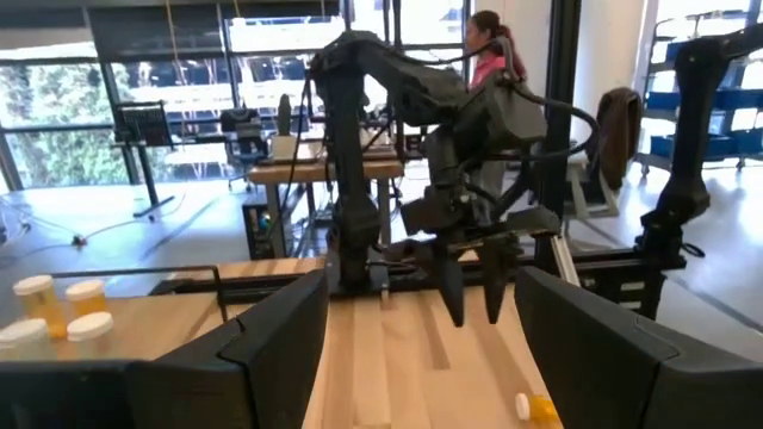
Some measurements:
If you had to nudge the bottle near (x=32, y=290) into the gripper's reach, which direction, left or right, in the camera frame would you nudge it?
right
After a left-right mirror of this image, would the white cap near (x=93, y=323) sit in the left or right half?
right
If the white cap near (x=93, y=323) were moved farther out on its current side of the gripper, which way would it go in the image, left or right?
left
